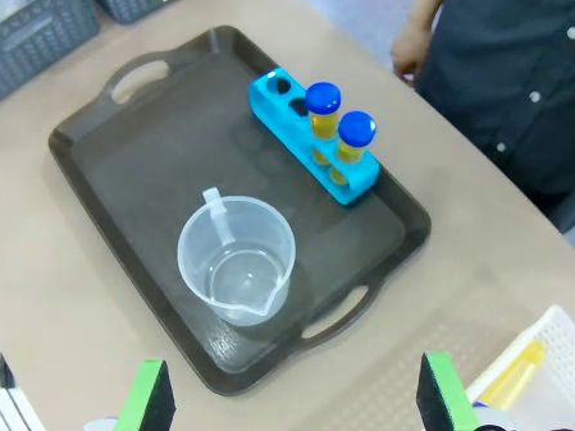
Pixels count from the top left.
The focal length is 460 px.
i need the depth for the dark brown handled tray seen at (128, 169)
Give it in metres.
I'd estimate 0.530 m.
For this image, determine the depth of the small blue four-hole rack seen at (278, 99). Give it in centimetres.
It's about 50.0 cm away.
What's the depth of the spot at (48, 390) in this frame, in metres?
Around 0.430 m.
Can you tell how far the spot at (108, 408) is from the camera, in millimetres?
Its depth is about 426 mm.
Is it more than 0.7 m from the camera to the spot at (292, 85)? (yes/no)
No.
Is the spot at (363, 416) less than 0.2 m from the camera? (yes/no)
No.
